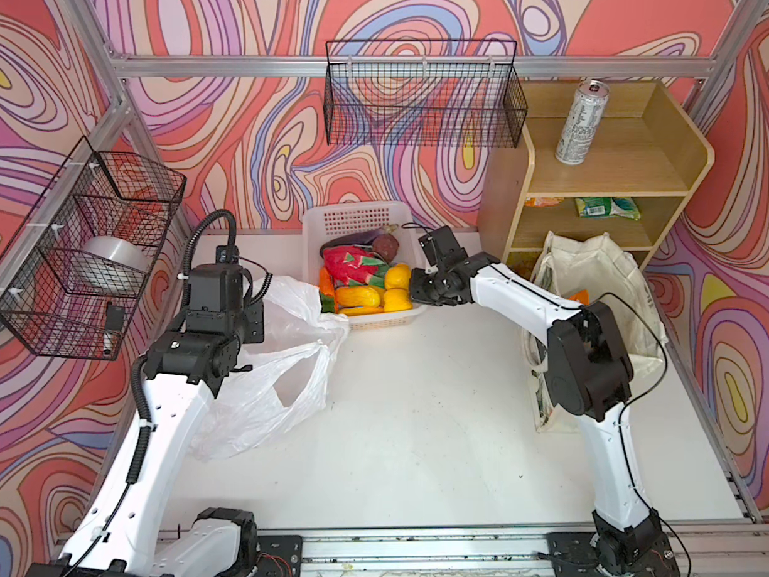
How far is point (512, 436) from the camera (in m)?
0.889
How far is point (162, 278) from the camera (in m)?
1.148
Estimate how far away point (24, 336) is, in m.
0.665
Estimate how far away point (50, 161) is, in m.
0.763
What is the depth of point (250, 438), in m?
0.706
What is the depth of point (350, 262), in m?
1.044
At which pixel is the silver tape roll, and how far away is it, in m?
(120, 250), 0.749 m
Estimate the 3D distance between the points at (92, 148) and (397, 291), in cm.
63.3
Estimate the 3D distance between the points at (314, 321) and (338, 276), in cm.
27.2
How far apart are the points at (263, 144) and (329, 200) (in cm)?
21.7
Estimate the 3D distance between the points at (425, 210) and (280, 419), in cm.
71.8
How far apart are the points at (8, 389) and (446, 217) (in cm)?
99.2
